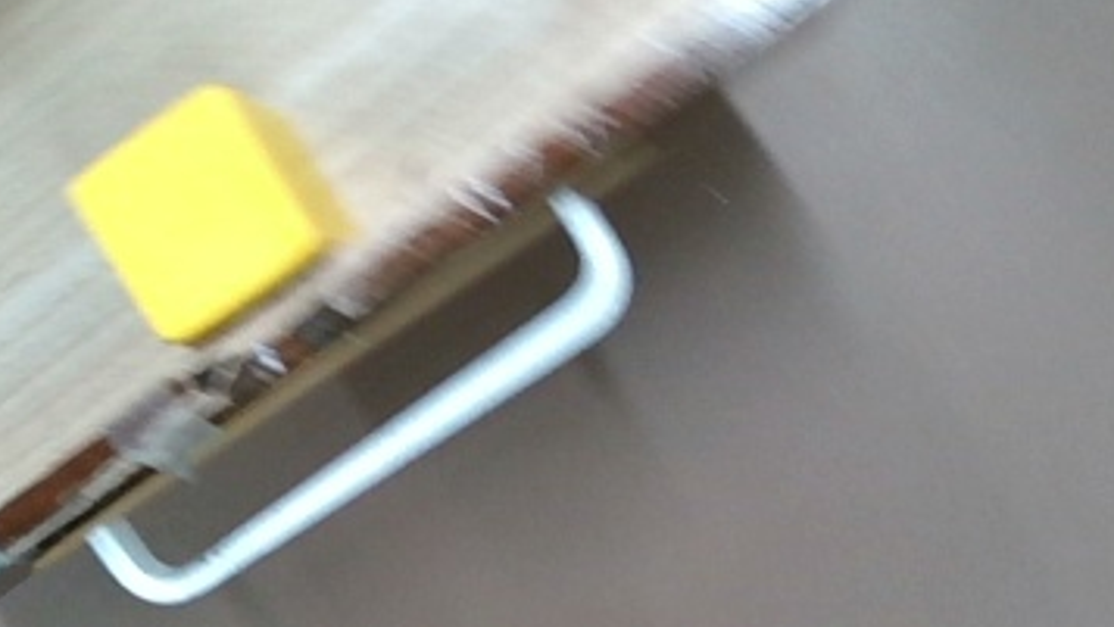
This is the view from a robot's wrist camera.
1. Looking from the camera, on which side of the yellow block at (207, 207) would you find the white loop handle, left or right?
Right.
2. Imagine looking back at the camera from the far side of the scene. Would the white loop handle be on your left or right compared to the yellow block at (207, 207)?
Left.
